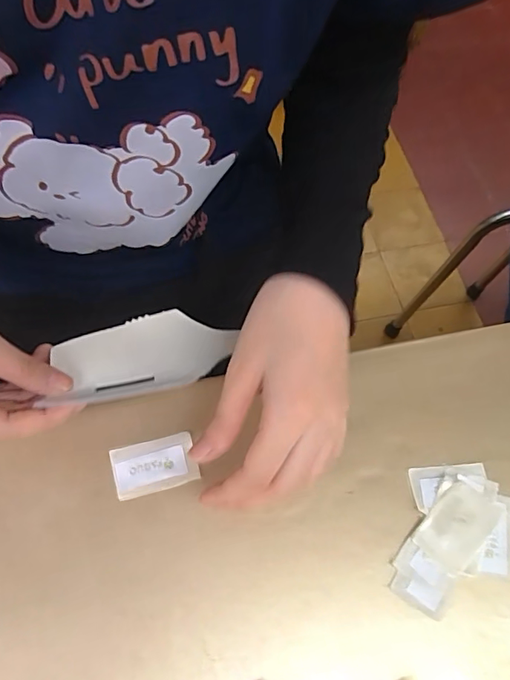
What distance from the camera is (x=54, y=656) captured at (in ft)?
0.828

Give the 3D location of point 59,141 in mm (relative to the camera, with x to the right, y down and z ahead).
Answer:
(-104, -102, 260)

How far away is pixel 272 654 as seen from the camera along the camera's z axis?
0.869 feet

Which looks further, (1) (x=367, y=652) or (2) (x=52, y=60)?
(1) (x=367, y=652)

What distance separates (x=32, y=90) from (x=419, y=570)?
0.350 m

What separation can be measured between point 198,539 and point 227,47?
271 mm

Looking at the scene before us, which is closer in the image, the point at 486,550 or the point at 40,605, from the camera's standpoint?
the point at 40,605

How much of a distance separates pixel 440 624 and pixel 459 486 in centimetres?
8.7

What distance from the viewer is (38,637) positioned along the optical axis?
25.6cm

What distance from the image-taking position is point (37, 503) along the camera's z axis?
0.947 feet

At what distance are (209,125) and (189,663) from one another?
11.92 inches

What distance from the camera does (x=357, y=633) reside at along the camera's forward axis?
27.4 cm

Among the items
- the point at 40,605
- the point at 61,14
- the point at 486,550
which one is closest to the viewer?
the point at 61,14

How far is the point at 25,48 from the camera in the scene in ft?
0.783

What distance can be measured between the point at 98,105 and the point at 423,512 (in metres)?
0.306

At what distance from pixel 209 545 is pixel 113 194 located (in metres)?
0.227

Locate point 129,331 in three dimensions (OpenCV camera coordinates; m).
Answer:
(-0.085, -0.002, 0.318)

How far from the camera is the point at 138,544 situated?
0.286 metres

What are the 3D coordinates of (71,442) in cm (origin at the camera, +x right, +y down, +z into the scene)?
(-12.2, 7.1, 30.5)

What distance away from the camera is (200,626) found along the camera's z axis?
26.7 centimetres

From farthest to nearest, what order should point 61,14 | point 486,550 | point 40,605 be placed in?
point 486,550 > point 40,605 > point 61,14

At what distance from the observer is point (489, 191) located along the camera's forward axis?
1407 millimetres

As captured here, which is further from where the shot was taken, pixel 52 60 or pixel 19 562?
pixel 19 562
